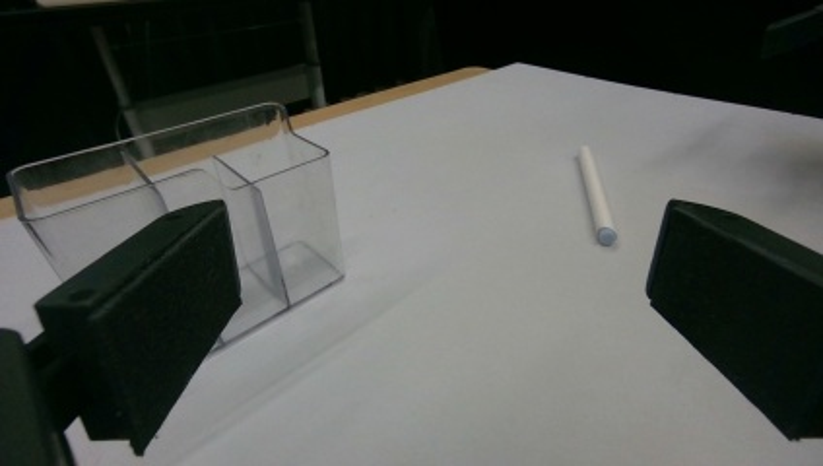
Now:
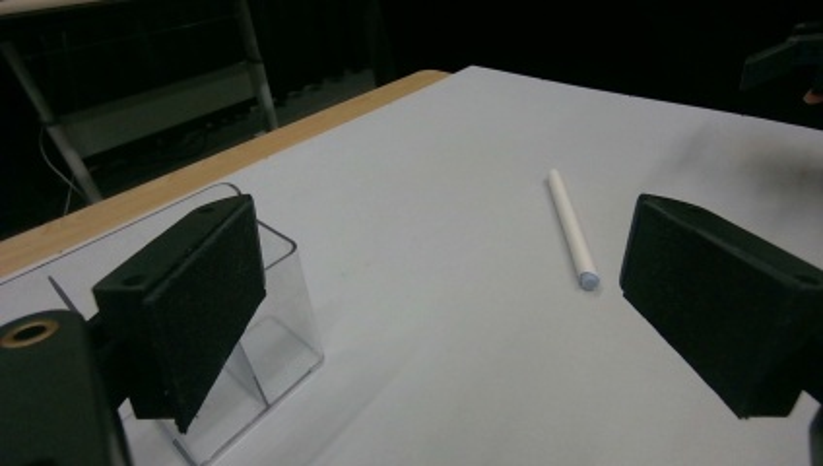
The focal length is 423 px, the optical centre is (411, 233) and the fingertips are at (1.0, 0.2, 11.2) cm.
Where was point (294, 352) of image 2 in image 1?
[318, 269]
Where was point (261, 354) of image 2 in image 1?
[289, 267]
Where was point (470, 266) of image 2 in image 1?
[492, 220]
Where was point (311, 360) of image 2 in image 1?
[332, 276]
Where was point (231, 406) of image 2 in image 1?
[258, 300]
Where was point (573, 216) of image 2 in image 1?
[597, 182]
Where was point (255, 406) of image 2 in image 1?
[278, 305]
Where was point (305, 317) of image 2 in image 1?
[333, 244]
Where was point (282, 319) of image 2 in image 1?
[310, 244]
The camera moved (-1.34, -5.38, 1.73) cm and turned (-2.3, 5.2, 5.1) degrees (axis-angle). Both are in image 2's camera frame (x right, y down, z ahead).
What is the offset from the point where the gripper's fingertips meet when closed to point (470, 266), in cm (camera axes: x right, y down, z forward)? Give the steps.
In image 1: (492, 220)
Lens distortion: small
Corrected for the turn = (492, 220) rotated by (2.3, -5.2, -5.1) degrees = (451, 198)
Disparity in y = 198 - 266 = -68 px
Pixels from centre = 198 - 233 = -35 px
Depth = (focal length × move down - pixels from centre × move ahead) / disparity = (423 × (-5.38) - (-35) × 1.73) / (-68) = (-2275.74 - (-60.55)) / (-68) = -2215.19 / (-68) = 32.6 cm
Right of the camera = (x - centre x) × depth / focal length = (470 - 411) × 32.6 / 423 = 4.5 cm
Down from the camera = (y - centre y) × depth / focal length = (266 - 233) × 32.6 / 423 = 2.5 cm
Offset = (right, down, depth) - fingertips = (4.5, 2.5, 32.6) - (1.0, 0.2, 11.2) = (3.5, 2.3, 21.4) cm
Between the fingers? no
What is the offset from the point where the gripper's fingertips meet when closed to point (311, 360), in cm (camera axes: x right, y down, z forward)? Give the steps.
In image 1: (332, 276)
Lens distortion: small
Corrected for the turn = (332, 276) rotated by (2.3, -5.2, -5.1) degrees = (295, 268)
Disparity in y = 268 - 360 = -92 px
Pixels from centre = 268 - 233 = 35 px
Depth = (focal length × move down - pixels from centre × move ahead) / disparity = (423 × (-5.38) - 35 × 1.73) / (-92) = (-2275.74 - 60.55) / (-92) = -2336.29 / (-92) = 25.4 cm
Right of the camera = (x - centre x) × depth / focal length = (311 - 411) × 25.4 / 423 = -6.0 cm
Down from the camera = (y - centre y) × depth / focal length = (360 - 233) × 25.4 / 423 = 7.6 cm
Offset = (right, down, depth) - fingertips = (-6.0, 7.6, 25.4) - (1.0, 0.2, 11.2) = (-7.0, 7.4, 14.2) cm
Between the fingers? no
